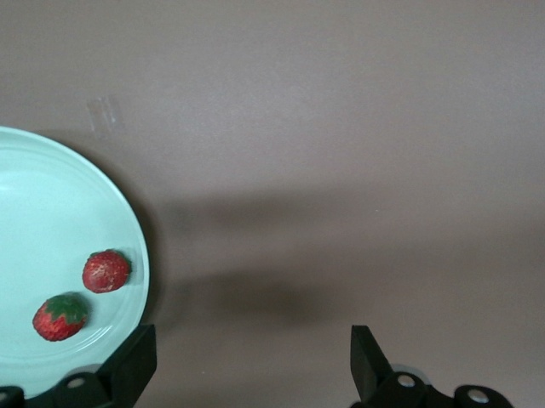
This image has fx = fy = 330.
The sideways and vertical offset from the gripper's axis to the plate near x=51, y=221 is 0.157 m to the left and 0.045 m up.
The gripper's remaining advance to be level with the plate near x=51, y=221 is 0.085 m.
